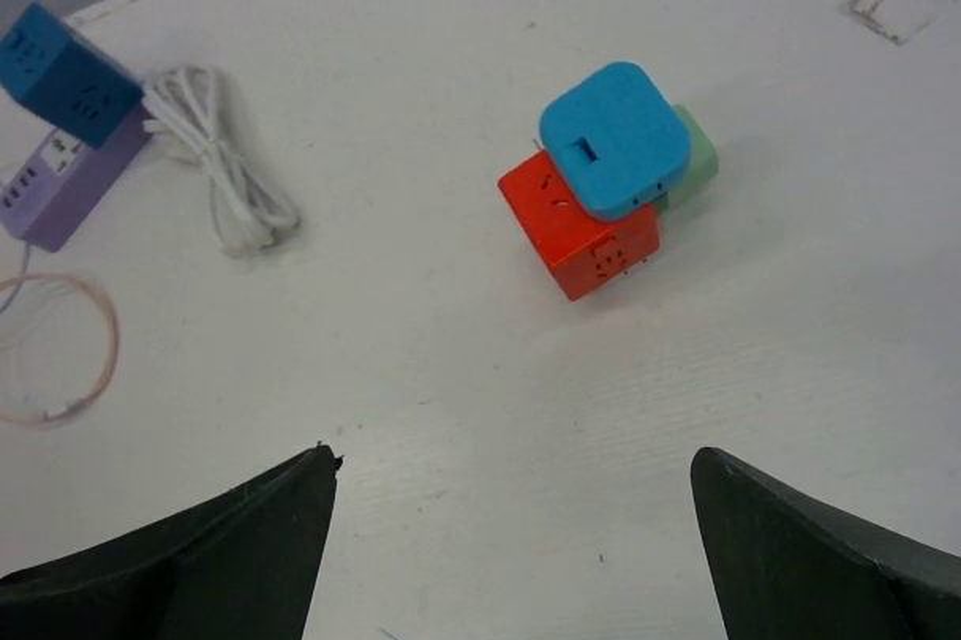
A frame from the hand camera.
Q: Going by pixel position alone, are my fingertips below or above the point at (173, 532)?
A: In the image, the fingertips are above the point at (173, 532).
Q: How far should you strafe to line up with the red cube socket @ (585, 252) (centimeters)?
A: About 3.3 centimeters right.
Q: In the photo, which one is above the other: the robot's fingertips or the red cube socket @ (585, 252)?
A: The red cube socket @ (585, 252) appears above the robot's fingertips in the photo.
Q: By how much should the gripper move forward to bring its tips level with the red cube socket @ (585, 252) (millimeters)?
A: 161 millimeters in the pointing direction.
